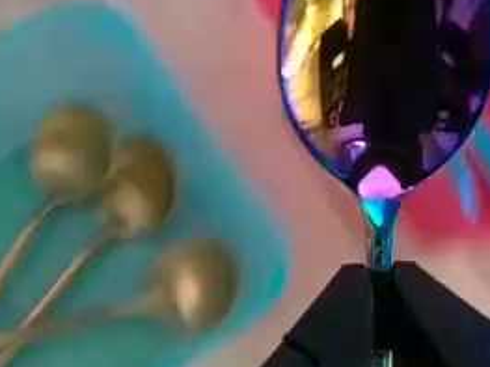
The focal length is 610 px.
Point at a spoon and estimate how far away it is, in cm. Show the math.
Location: (388, 30)
Edge pixels: (280, 74), (486, 96)
Size in the image = sqrt((486 - 280)^2 + (96 - 74)^2) = 207 px
True size: about 3.6 cm
Distance from the camera = focal length * true size / size in the image = 610 * 3.6 / 207 = 10.6 cm
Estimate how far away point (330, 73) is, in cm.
10.5
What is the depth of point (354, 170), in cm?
10.8
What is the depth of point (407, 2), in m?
0.102
